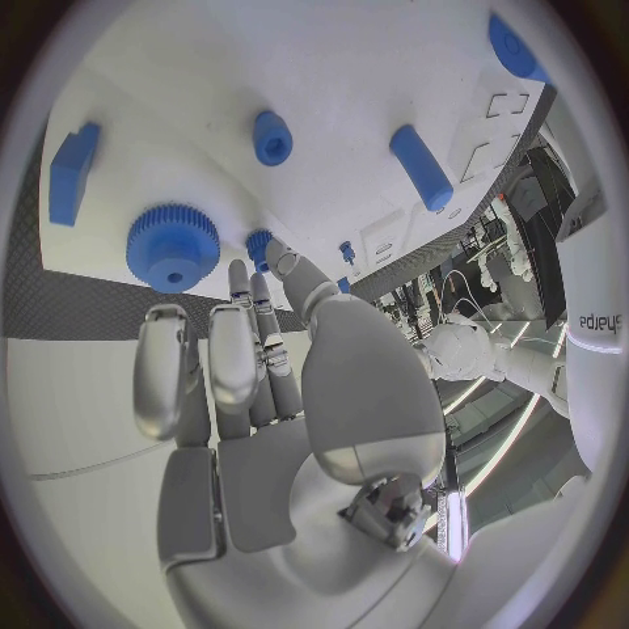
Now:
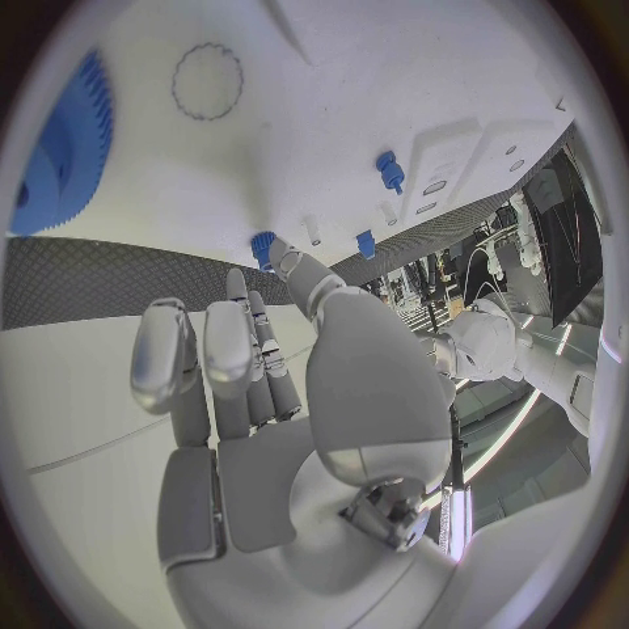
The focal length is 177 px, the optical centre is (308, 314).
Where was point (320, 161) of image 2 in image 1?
[306, 256]
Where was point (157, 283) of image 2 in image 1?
[203, 318]
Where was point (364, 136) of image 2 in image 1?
[329, 241]
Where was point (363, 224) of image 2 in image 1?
[340, 275]
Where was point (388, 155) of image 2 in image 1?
[346, 243]
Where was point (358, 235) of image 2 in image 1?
[337, 281]
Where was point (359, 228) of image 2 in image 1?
[337, 278]
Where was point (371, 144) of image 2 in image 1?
[333, 242]
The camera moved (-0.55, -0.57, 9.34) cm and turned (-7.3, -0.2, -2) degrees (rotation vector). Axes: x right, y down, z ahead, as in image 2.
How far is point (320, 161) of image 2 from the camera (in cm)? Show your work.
In image 1: (306, 256)
Lens distortion: too large to triangulate
Depth by eye ≈ 8.4 cm
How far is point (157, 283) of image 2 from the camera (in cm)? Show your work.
In image 1: (203, 318)
Lens distortion: too large to triangulate
Depth by eye ≈ 13.1 cm
